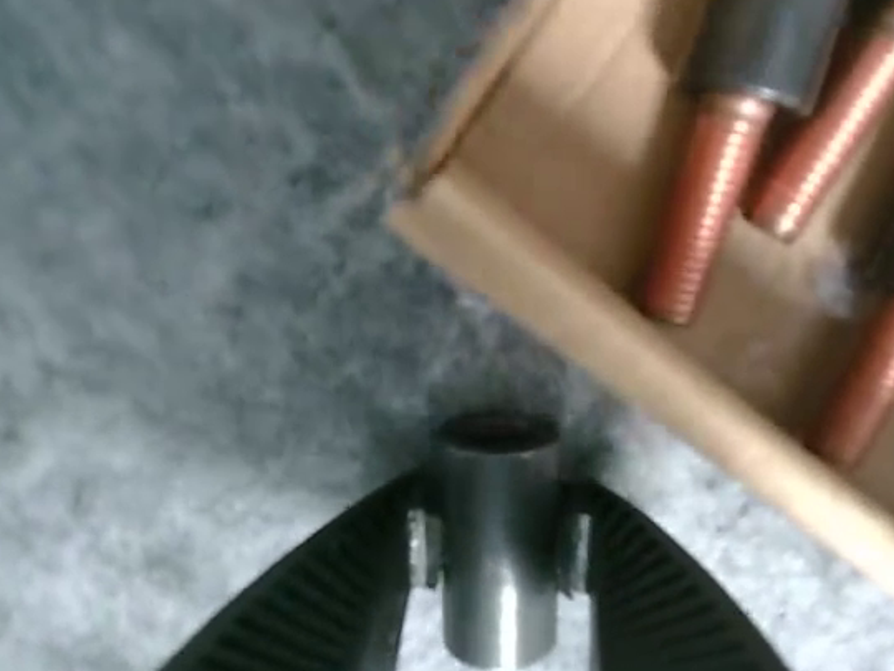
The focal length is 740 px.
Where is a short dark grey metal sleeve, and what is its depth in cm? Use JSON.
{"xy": [777, 5], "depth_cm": 7.9}
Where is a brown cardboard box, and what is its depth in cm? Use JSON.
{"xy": [538, 191], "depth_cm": 9.8}
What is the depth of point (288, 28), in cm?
9.1
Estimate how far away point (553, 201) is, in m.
0.098
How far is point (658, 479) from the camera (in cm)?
11.1
